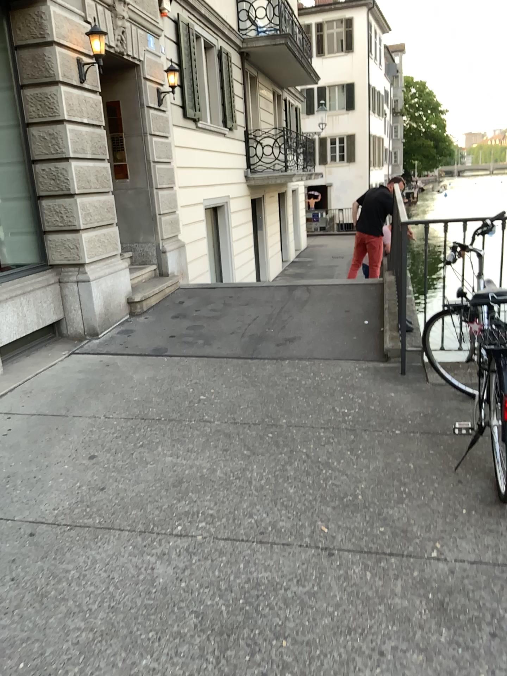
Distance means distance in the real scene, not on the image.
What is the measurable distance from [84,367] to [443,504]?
3.16 meters

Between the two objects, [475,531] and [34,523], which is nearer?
[475,531]

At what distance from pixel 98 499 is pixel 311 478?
104 cm

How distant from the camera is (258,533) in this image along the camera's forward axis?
240 centimetres

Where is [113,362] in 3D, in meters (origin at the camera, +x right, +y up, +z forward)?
(-1.19, -0.22, 4.76)

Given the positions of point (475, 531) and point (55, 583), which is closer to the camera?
point (55, 583)

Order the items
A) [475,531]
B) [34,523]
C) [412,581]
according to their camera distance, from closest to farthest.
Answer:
[412,581] < [475,531] < [34,523]

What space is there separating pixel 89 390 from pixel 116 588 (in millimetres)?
2222

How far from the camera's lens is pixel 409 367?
14.4 feet

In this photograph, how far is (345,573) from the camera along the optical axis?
213cm

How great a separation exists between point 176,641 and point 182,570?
1.15ft

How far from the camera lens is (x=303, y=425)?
3.42m

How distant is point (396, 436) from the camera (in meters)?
3.23

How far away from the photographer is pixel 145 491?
274cm

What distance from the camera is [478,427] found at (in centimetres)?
300

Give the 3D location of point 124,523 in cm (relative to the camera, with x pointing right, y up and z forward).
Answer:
(-58, -83, 250)

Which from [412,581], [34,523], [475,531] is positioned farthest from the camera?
[34,523]

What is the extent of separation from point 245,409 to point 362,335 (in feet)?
5.64

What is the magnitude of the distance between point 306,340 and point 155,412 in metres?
1.73

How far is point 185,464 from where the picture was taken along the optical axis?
2.98 meters

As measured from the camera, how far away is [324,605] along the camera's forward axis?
1987mm

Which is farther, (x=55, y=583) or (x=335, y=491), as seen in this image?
(x=335, y=491)

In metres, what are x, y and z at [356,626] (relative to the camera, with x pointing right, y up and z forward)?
(0.34, -0.97, 1.89)
